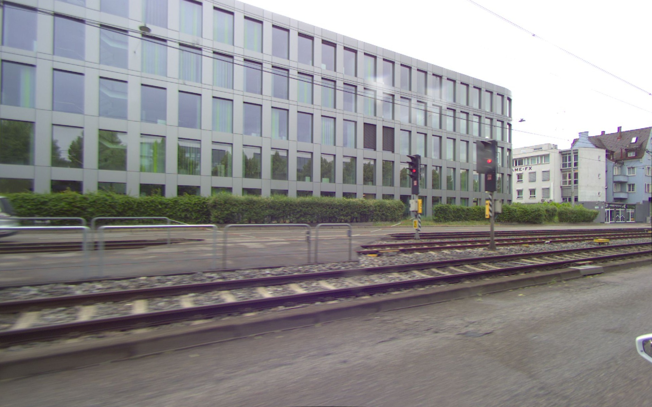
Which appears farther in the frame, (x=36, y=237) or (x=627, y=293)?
(x=36, y=237)

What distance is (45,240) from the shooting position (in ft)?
37.2

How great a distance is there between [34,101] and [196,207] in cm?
1210

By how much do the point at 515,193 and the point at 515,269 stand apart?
222 ft

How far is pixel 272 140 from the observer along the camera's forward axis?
2944 centimetres

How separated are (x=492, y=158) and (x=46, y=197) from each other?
20423mm

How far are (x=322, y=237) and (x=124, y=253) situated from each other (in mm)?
6724

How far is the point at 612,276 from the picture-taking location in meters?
7.31

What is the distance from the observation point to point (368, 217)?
28.1 metres

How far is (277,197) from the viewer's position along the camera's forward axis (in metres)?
22.4

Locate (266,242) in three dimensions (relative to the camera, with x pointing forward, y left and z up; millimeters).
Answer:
(10885, 2018, -1154)

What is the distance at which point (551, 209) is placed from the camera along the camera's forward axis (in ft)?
135

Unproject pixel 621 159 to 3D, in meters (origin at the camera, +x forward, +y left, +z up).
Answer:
(63.94, -56.13, 8.58)

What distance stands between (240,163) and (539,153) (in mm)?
59038

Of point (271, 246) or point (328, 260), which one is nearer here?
point (328, 260)

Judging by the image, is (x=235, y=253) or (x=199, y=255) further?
(x=235, y=253)

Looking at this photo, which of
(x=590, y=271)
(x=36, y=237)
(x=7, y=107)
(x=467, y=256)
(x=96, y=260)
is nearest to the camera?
(x=96, y=260)

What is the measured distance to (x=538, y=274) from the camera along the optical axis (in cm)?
697

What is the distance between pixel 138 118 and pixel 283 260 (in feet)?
73.1

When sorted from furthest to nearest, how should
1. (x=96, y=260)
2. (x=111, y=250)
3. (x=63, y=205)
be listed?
(x=63, y=205) > (x=111, y=250) > (x=96, y=260)

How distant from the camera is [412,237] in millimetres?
14772

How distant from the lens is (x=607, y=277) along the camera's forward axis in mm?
7286

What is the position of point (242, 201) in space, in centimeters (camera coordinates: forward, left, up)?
(2121, 543, 29)
